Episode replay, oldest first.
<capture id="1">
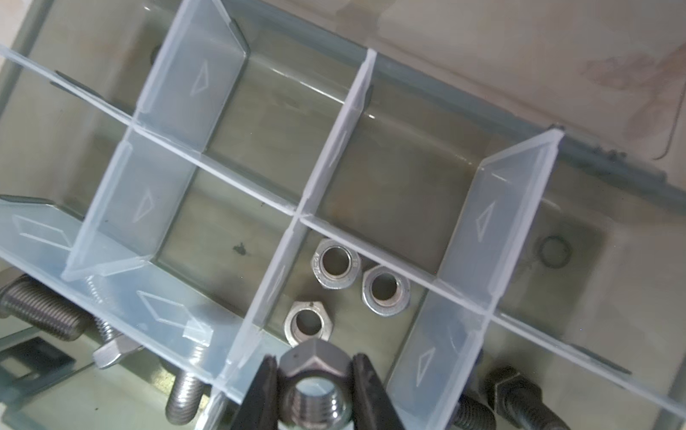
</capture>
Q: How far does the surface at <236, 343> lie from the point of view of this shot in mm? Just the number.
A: 101
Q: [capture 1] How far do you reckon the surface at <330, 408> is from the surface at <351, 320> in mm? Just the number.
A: 74
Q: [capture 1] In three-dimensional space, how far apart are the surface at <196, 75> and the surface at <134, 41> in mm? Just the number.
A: 76
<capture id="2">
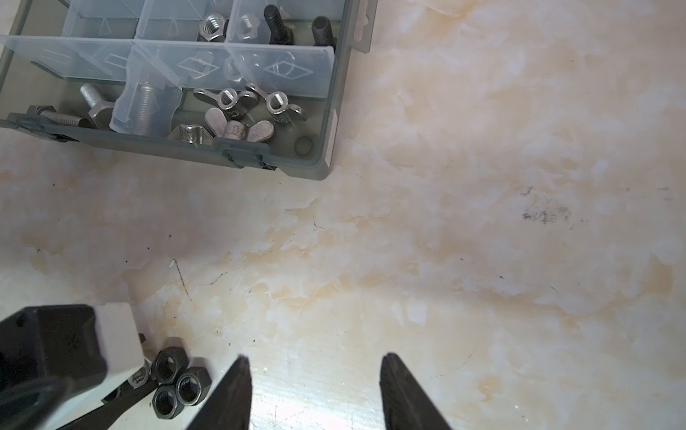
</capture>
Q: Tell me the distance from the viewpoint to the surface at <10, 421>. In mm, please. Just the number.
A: 93
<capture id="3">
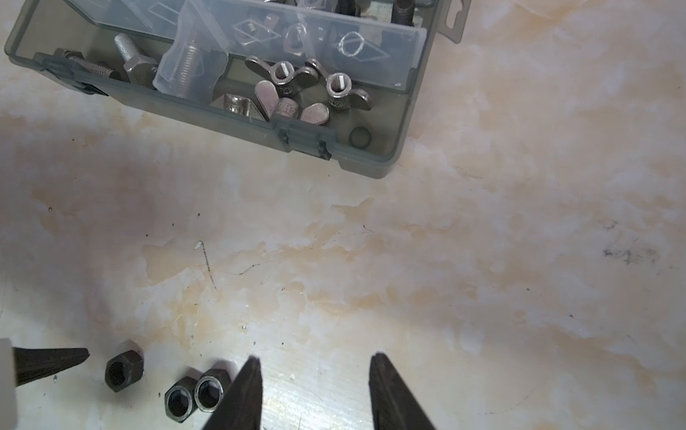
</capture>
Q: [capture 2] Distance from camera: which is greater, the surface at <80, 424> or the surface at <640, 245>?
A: surface at <640, 245>
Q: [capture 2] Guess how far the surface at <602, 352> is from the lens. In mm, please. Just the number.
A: 184
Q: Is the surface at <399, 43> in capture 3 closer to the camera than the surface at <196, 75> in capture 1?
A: No.
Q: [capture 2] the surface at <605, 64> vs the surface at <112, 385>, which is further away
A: surface at <605, 64>
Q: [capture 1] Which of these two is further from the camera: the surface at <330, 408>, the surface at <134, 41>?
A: surface at <134, 41>
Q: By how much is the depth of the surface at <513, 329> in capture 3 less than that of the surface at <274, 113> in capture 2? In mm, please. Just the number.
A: 30
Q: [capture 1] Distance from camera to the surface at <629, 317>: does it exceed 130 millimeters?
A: Yes.
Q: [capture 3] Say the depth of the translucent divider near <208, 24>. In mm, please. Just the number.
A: 187
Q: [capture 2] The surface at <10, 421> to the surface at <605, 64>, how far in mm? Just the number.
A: 352
